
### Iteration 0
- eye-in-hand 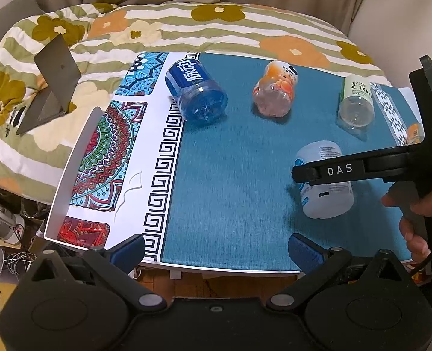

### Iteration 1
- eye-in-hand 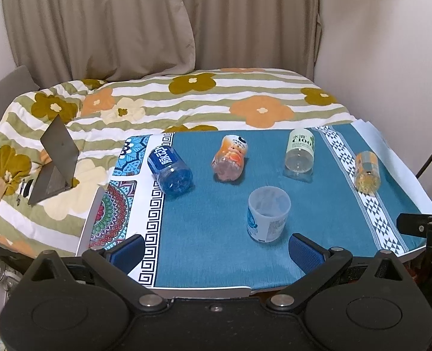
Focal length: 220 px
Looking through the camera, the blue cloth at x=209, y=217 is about 0.396 meters away.
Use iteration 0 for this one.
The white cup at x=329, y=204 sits 0.217 meters from the camera.
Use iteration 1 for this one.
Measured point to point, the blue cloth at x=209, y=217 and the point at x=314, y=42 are 1.568 meters apart.
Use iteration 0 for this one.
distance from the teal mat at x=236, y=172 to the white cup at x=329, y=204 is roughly 0.121 meters
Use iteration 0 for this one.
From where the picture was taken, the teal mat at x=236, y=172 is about 0.281 meters away.
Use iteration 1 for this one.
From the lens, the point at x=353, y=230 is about 0.357 meters away.
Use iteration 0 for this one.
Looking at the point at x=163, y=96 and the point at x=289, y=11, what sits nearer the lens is the point at x=163, y=96.
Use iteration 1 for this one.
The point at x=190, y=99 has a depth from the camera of 1.095 meters.
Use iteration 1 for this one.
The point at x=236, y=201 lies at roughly 0.419 meters from the camera.
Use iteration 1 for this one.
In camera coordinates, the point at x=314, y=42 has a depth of 1.299 meters.
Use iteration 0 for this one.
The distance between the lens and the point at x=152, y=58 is 0.401 meters.
